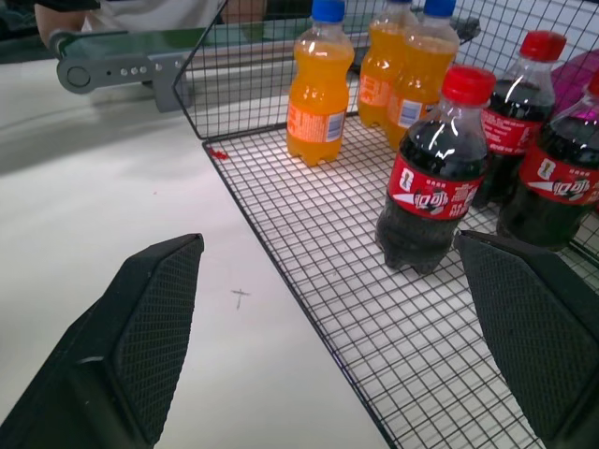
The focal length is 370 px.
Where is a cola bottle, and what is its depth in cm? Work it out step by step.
Location: (435, 182)
Endpoints: (409, 266), (471, 67)
Apparent size = sqrt((471 - 409)**2 + (266 - 67)**2) = 208 px
True size ~ 14.6 cm
Distance from the camera = focal length * true size / apparent size = 370 * 14.6 / 208 = 26.0 cm
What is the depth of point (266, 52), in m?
0.511
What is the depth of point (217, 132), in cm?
44.9
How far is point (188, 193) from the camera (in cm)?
36.0
